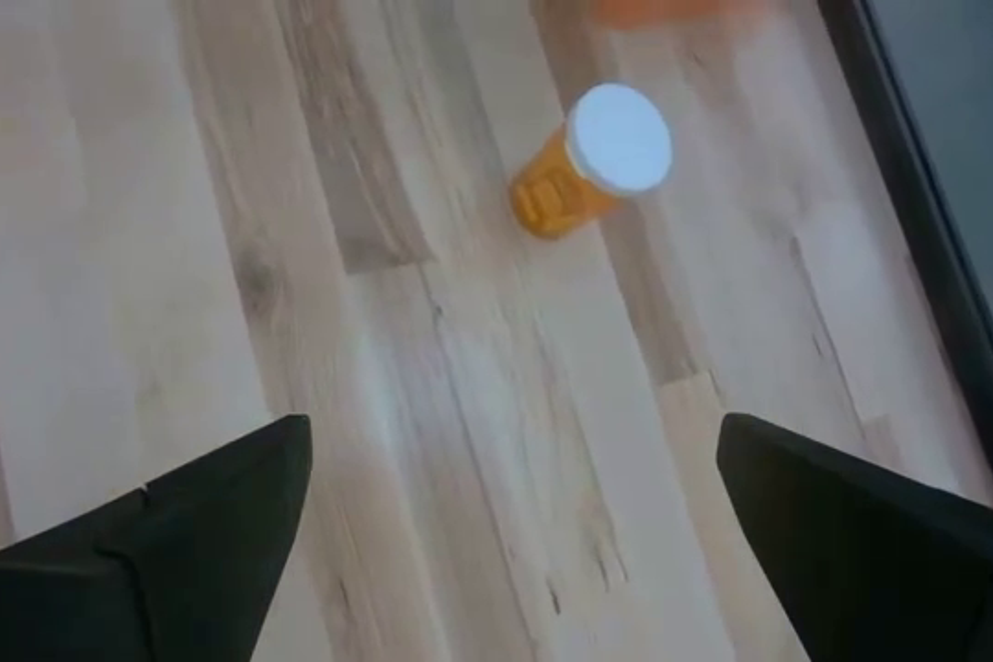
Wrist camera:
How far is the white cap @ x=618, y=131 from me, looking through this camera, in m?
Approx. 0.231 m
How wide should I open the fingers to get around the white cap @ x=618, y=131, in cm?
Approx. 4.5 cm
